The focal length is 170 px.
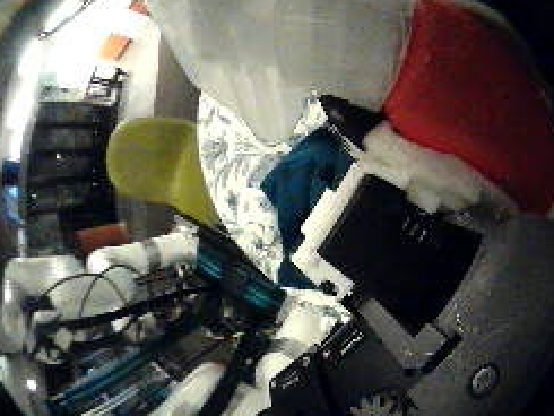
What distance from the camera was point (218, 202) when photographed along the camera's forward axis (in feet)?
1.293

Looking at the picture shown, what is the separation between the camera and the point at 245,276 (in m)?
0.462

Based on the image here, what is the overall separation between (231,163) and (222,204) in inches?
3.75

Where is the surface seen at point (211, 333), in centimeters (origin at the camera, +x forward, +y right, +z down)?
(61.0, -29.0, 55.1)

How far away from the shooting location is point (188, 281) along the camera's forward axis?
22.31 inches

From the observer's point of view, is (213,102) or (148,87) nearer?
(213,102)

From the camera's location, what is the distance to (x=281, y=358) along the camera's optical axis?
0.226 m

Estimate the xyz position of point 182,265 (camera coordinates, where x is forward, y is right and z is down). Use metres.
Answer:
(0.530, -0.332, 0.197)

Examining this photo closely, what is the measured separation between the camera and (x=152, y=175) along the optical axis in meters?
0.795

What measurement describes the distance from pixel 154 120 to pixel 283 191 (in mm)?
811

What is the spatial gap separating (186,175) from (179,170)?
0.188ft

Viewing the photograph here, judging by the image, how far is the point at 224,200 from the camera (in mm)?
385

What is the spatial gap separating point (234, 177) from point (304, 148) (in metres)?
0.176

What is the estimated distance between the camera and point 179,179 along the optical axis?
926 millimetres

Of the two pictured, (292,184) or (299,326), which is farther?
(299,326)

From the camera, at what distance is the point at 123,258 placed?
321 mm

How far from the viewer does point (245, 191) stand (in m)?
0.361

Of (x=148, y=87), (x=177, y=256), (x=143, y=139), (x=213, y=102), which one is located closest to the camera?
(x=213, y=102)

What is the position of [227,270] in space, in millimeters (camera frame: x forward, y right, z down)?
(488, -151, 188)

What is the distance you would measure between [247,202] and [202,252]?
0.293 meters

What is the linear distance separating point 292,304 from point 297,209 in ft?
0.921

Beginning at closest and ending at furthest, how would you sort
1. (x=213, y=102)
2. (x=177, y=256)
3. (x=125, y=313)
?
(x=125, y=313) → (x=213, y=102) → (x=177, y=256)

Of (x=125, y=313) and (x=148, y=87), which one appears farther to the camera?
(x=148, y=87)
